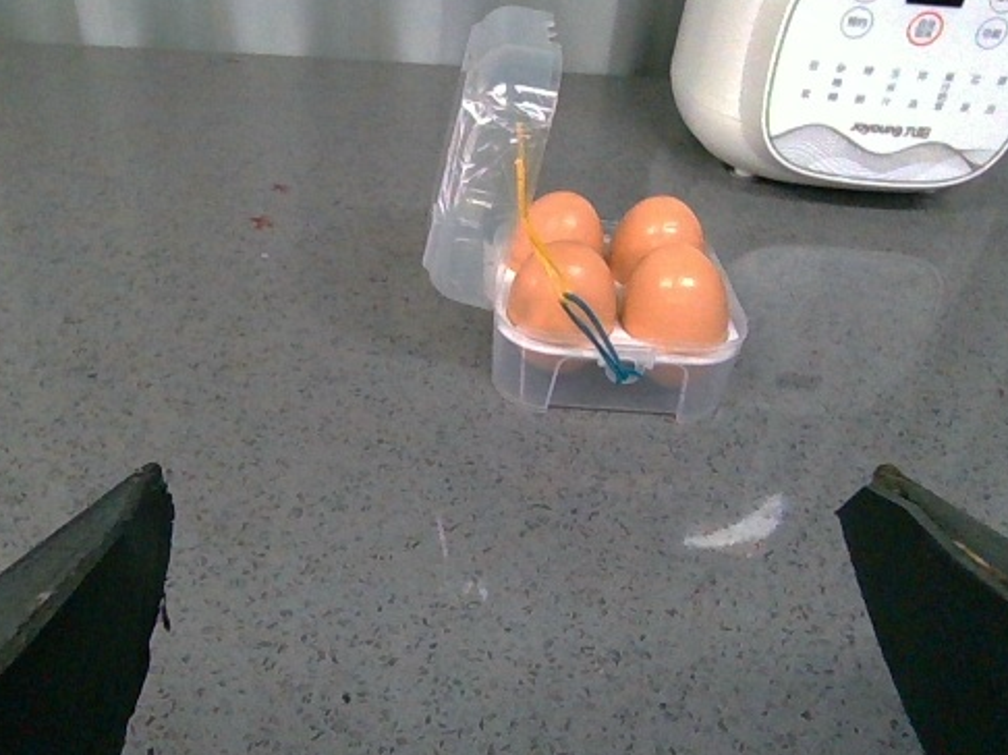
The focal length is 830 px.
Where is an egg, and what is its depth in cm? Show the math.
Location: (677, 308)
Edges: (675, 243), (675, 351)
Apparent size = 351 − 243 = 108 px
Actual size ≈ 4.4 cm
Distance from the camera = focal length × actual size ÷ apparent size = 830 × 4.4 ÷ 108 = 33.8 cm
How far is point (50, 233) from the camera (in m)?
0.443
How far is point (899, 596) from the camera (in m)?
0.091
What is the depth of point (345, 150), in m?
0.565
